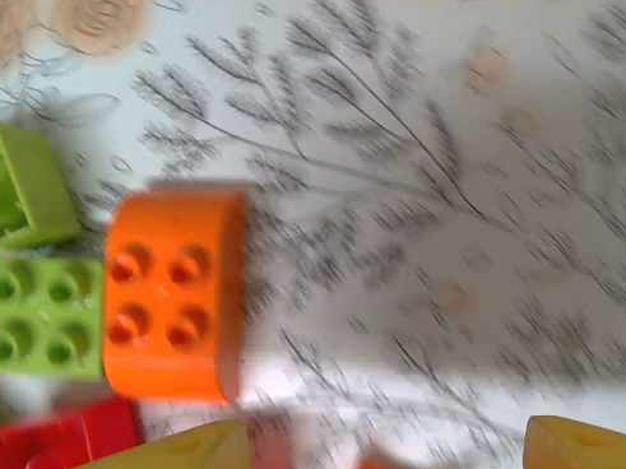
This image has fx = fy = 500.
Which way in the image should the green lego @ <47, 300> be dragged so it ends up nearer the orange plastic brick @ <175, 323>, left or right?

right

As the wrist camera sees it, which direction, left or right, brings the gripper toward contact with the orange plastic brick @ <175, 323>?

left

